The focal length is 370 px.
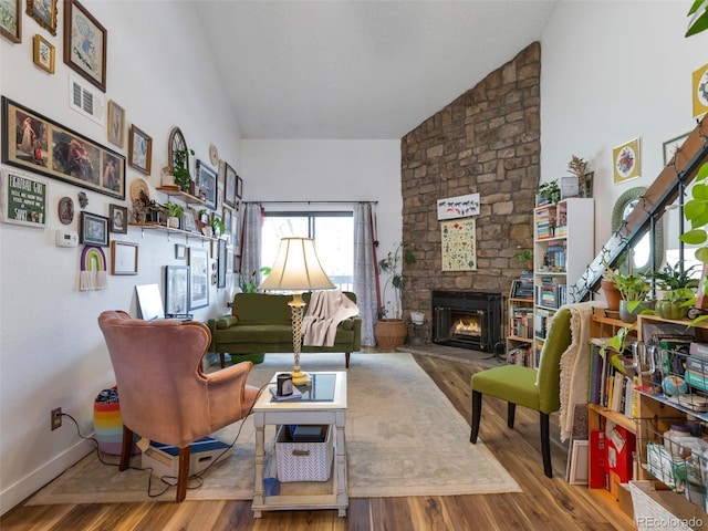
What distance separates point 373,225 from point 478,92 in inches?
92.5

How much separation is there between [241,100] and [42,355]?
14.3ft

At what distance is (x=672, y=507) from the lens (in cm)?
143

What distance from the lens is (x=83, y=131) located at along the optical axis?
91.3 inches

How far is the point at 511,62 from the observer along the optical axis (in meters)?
4.63

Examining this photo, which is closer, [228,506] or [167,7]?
[228,506]

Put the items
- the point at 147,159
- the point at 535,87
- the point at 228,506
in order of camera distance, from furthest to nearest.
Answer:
the point at 535,87 → the point at 147,159 → the point at 228,506

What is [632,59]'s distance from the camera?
121 inches

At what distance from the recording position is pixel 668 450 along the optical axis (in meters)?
1.45

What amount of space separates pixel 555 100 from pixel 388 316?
12.0ft

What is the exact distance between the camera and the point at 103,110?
2.52 m

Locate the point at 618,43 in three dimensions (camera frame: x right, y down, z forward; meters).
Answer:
(2.32, -1.94, 3.23)

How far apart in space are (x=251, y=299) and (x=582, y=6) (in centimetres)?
488

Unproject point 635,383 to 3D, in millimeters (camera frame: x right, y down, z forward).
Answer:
(1264, 529, 1660)

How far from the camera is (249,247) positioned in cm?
589

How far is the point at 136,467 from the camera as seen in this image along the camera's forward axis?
2.16 meters

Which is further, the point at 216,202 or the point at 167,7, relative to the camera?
the point at 216,202

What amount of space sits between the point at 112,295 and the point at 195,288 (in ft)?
4.98

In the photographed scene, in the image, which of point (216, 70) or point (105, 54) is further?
point (216, 70)

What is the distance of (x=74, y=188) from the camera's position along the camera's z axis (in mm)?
2240

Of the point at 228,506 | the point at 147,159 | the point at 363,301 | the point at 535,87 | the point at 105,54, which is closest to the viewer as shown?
the point at 228,506

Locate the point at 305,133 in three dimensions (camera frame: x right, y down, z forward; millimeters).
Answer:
(-769, -2112, 5906)

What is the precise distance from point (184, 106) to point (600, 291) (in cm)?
437
